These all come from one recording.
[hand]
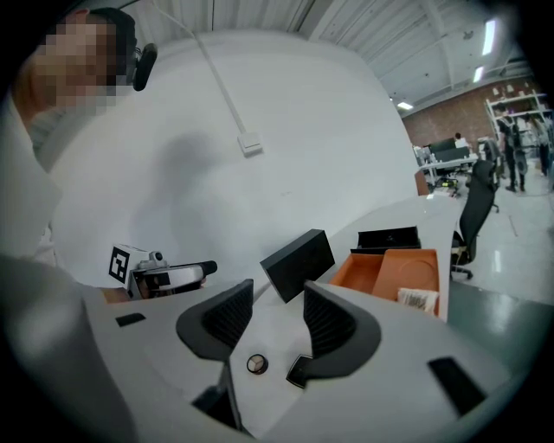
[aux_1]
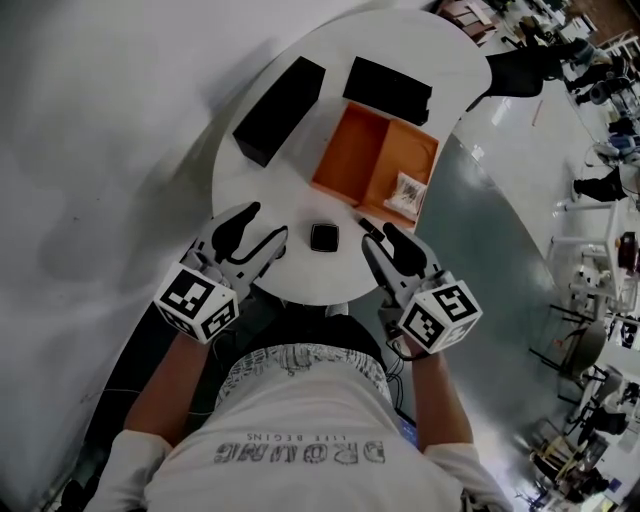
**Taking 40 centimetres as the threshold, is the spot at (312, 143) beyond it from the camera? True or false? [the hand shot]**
True

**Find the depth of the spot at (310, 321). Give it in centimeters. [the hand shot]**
9

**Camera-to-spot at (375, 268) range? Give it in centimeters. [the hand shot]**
34

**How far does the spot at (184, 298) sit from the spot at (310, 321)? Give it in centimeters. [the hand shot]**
9

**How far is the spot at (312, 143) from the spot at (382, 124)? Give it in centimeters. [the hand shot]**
92

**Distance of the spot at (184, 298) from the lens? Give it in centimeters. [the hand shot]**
5

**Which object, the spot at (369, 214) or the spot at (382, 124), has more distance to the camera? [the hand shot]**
spot at (382, 124)

